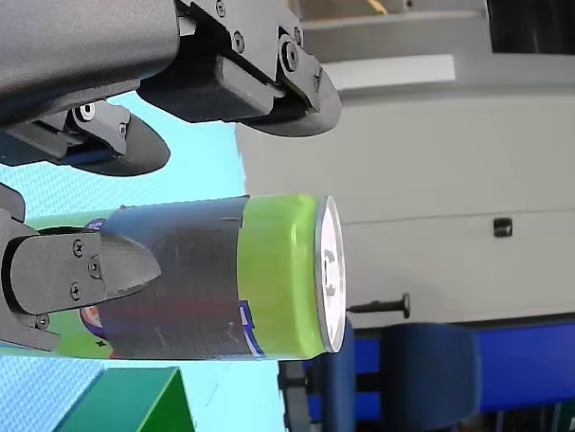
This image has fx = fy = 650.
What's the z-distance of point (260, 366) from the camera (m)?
0.654

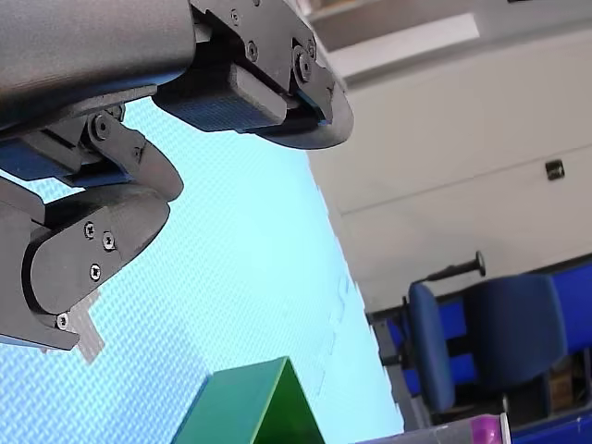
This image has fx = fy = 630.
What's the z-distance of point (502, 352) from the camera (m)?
2.265

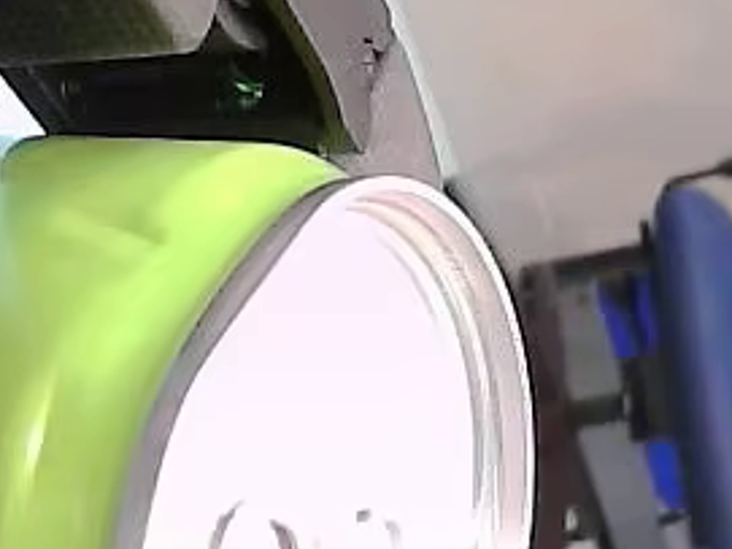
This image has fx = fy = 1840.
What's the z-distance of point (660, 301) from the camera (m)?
2.093

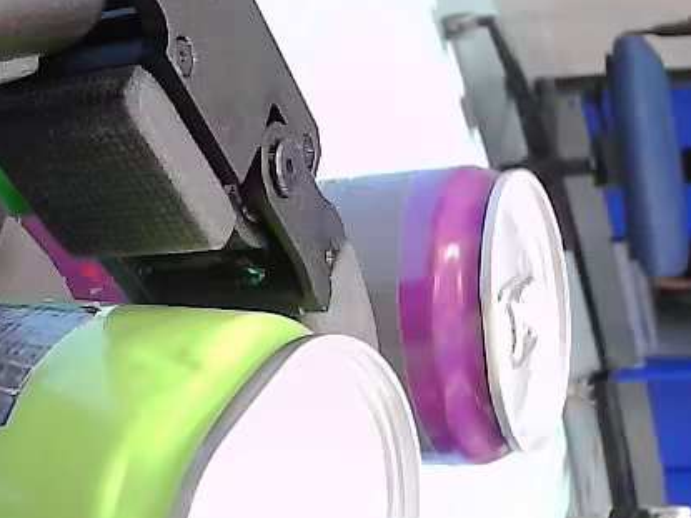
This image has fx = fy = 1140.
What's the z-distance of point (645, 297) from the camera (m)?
3.049

